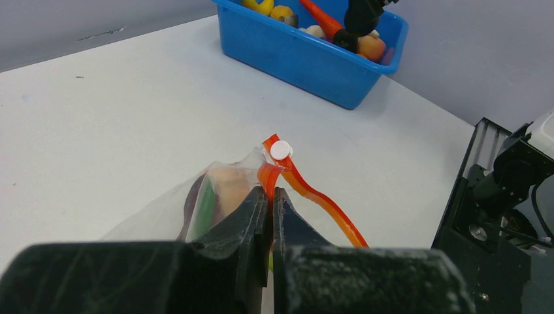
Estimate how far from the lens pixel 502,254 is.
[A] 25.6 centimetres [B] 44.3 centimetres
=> [B]
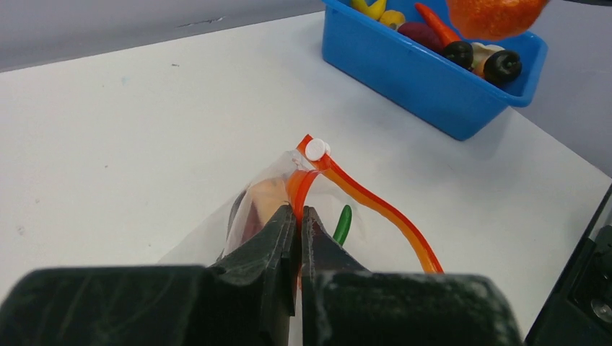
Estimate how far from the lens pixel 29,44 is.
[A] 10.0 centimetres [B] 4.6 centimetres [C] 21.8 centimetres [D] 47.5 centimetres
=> [D]
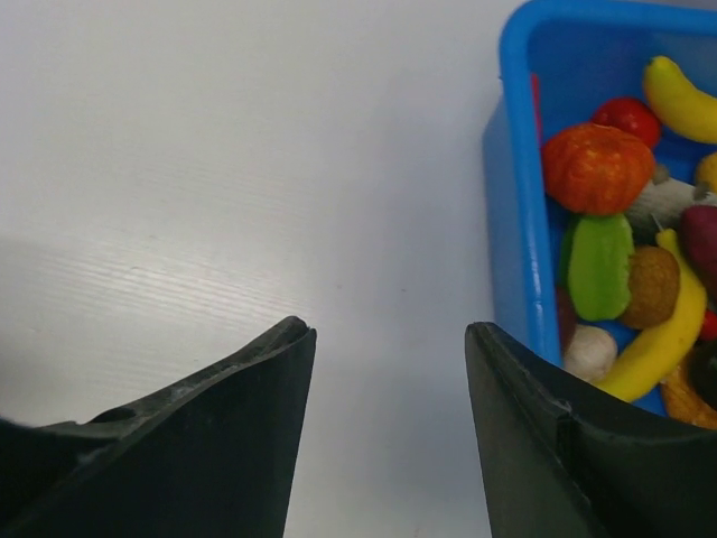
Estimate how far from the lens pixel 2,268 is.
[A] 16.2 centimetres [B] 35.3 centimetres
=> [B]
